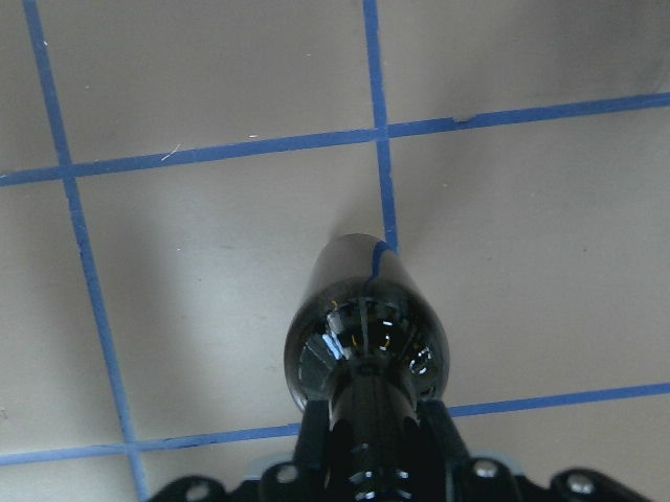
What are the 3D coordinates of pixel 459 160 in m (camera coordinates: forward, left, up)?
(0.368, -0.090, 0.067)

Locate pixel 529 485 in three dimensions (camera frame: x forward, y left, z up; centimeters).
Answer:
(11.2, -4.4, -5.5)

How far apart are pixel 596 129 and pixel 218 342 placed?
1.115 ft

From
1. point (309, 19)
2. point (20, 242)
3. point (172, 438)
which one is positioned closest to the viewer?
point (309, 19)

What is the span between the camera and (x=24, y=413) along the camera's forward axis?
1.350ft

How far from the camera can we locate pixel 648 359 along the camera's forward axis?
40.5cm

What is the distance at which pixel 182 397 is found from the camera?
0.409 m

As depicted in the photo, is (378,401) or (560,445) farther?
(560,445)

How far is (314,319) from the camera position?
0.645 feet

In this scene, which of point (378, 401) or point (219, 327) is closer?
point (378, 401)

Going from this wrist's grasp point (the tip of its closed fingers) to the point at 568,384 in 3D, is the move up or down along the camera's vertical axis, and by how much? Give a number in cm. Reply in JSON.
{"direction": "down", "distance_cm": 5.6}

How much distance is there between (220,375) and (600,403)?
12.77 inches

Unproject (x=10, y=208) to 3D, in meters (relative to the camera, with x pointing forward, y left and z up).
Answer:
(0.373, 0.256, 0.031)

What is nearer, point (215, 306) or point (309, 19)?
point (309, 19)

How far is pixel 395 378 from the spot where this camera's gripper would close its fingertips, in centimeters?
2.0

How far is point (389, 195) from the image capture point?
1.225 feet

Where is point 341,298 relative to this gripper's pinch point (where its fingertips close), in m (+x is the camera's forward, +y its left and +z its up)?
(0.037, 0.011, 0.039)

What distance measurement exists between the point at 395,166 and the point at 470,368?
18.0 cm

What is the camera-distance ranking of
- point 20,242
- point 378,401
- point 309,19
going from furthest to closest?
point 20,242, point 309,19, point 378,401

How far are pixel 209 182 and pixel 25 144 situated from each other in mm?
141

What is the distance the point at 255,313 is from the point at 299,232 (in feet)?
0.250

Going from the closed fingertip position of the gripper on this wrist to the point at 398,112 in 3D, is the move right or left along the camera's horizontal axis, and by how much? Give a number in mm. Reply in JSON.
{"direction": "right", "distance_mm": 32}

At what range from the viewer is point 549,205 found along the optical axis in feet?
1.235

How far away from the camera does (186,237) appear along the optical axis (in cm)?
37.9

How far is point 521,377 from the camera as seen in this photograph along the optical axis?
16.04 inches

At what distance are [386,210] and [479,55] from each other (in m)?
0.131

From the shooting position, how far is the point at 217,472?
425 mm
